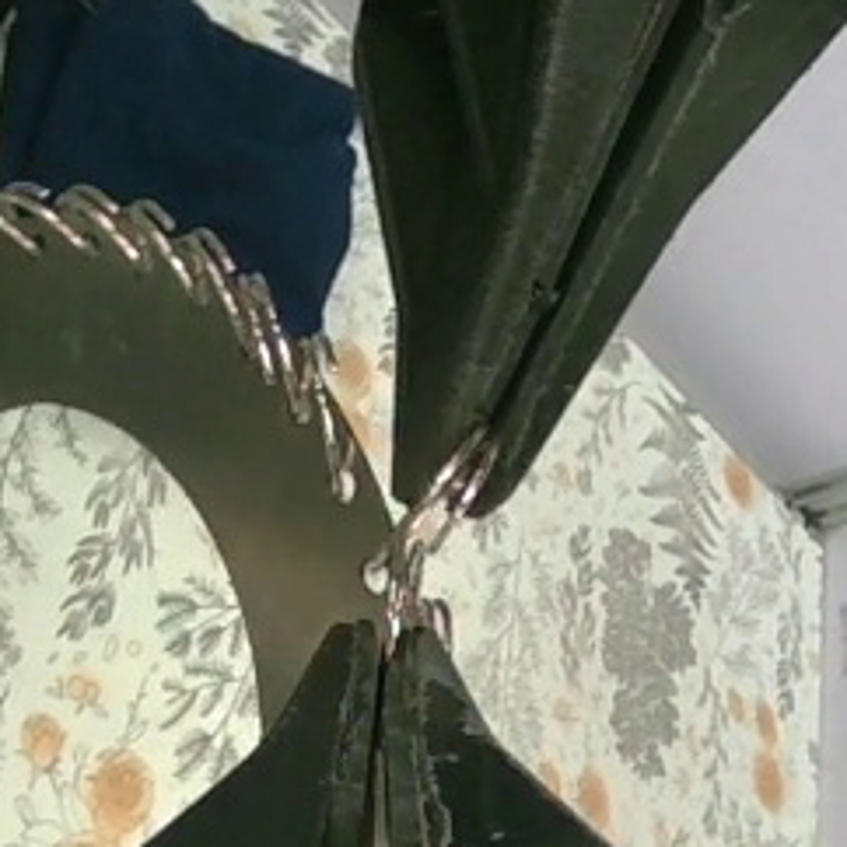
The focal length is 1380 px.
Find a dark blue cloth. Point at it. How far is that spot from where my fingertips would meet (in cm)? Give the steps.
Where the fingertips would meet: at (387, 656), depth ≈ 14.9 cm
Dark blue cloth: at (138, 99), depth ≈ 58.9 cm
Forward = object depth - fingertip depth = 58.9 - 14.9 = 44.0 cm
Right of the fingertips ≈ -10.9 cm
Down from the fingertips ≈ -18.4 cm
Total distance = √(forward² + right² + down²) = √(44.0² + (-10.9)² + (-18.4)²) = 48.9 cm
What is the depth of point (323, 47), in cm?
75.4
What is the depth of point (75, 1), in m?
0.588
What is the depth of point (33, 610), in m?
0.505
